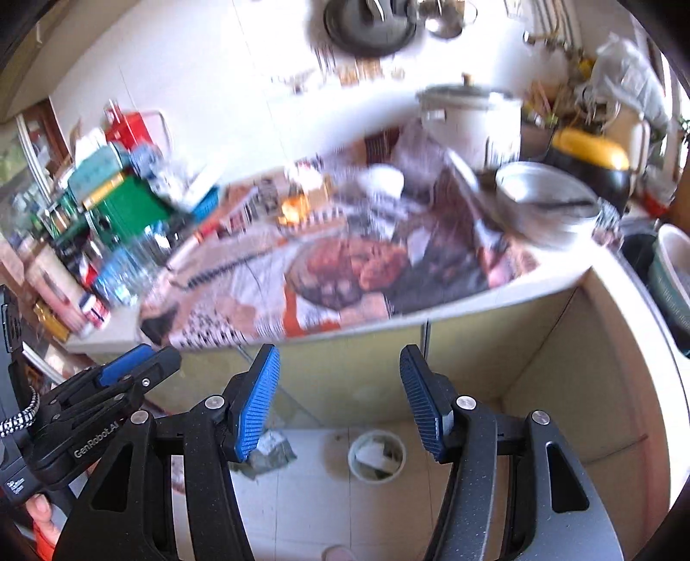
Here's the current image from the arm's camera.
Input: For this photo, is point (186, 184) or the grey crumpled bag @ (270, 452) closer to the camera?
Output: That's point (186, 184).
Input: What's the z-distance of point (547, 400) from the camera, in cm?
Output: Depth: 48.0 cm.
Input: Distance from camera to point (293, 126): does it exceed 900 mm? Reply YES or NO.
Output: NO
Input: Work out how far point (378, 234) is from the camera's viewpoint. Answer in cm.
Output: It's roughly 46.4 cm from the lens.
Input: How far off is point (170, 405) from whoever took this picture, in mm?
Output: Estimated at 793 mm.
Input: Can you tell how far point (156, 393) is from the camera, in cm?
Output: Depth: 70.9 cm.
